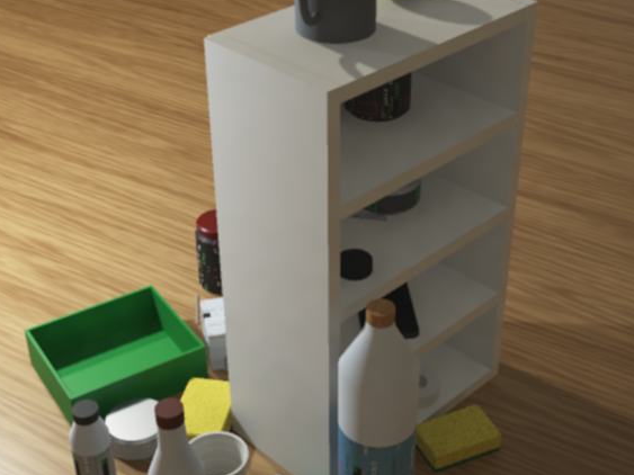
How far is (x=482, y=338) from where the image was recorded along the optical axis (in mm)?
1436

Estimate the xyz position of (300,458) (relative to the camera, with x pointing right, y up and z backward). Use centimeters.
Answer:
(-2.0, -27.0, -128.6)

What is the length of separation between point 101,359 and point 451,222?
0.554 metres

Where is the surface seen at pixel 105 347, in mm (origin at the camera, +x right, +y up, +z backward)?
(-304, -158, -1526)

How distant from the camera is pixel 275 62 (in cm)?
103.2

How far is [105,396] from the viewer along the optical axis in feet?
4.516

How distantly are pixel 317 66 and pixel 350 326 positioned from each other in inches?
16.14

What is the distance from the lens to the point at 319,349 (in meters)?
1.159

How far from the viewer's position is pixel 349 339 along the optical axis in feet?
4.268

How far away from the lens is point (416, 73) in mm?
1325

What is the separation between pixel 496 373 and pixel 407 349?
15.47 inches

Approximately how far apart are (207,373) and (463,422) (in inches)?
14.18

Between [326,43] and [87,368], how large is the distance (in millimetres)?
654

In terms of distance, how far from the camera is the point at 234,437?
4.044 feet

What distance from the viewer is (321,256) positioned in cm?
108.6

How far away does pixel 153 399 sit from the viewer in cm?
142.5

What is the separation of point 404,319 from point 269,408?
0.201m

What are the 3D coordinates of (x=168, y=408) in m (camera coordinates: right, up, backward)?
(-0.152, -0.175, -1.083)
